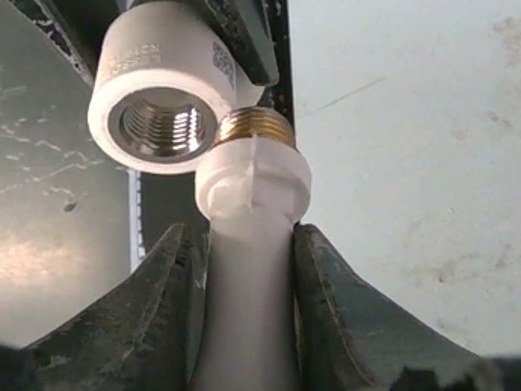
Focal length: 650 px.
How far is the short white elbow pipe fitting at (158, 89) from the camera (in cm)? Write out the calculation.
Actual size ≈ 4.1 cm
Edge pixels: (104, 149), (213, 30)
Size in pixels = √((213 − 104)² + (149 − 30)²) = 161 px
Depth = focal length × actual size ÷ size in pixels = 650 × 4.1 ÷ 161 = 16.6 cm
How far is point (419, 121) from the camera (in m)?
0.480
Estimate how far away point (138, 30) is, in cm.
16.3
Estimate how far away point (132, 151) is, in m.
0.169
